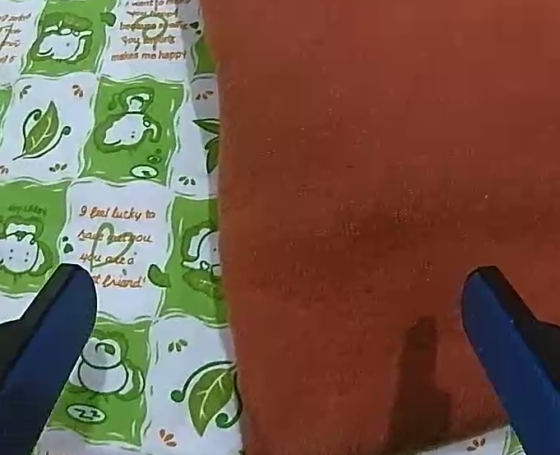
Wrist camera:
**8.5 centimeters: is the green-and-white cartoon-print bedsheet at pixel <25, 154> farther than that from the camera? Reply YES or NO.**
YES

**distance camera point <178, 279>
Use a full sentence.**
The z-distance from the camera to point <178, 279> is 17.9 centimeters.

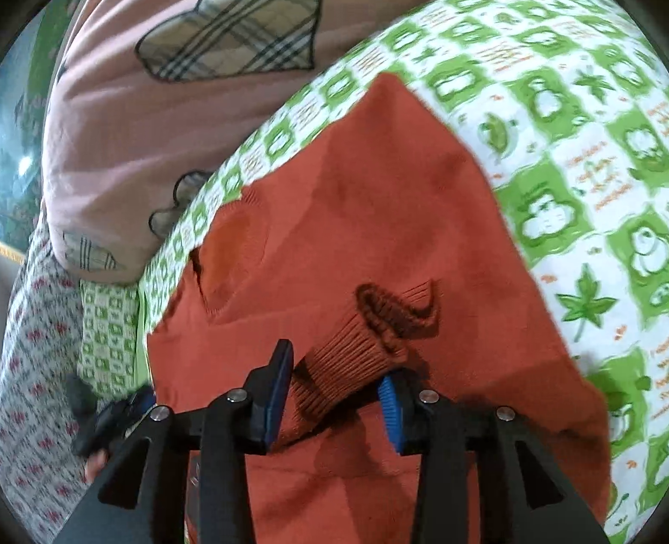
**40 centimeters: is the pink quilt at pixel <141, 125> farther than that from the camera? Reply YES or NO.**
NO

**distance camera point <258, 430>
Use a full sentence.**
The z-distance from the camera to point <258, 430> is 6.4 centimeters.

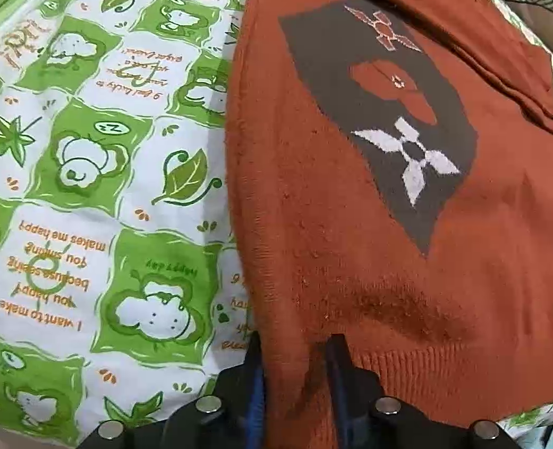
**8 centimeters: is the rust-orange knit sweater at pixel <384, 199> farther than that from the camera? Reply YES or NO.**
YES

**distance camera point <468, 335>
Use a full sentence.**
The z-distance from the camera to point <468, 335> is 14.3 centimeters.

